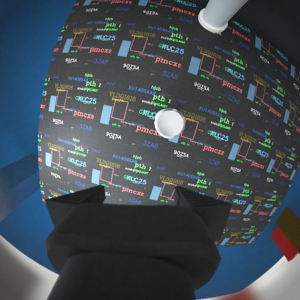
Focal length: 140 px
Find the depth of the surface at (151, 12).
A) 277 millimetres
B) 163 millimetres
A
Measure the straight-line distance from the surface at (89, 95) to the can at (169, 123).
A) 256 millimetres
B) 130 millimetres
A
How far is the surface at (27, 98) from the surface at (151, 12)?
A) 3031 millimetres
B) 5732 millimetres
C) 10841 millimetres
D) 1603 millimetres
D
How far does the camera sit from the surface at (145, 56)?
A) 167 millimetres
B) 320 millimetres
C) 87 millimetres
B
